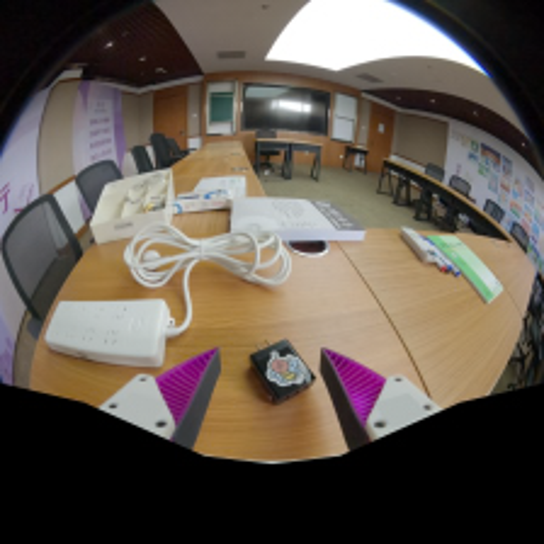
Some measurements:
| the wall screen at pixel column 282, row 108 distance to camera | 4173 mm |
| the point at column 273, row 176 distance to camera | 3866 mm |
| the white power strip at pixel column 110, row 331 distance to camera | 188 mm |
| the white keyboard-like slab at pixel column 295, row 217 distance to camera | 447 mm |
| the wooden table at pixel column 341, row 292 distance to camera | 309 mm |
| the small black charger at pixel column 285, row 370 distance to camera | 183 mm |
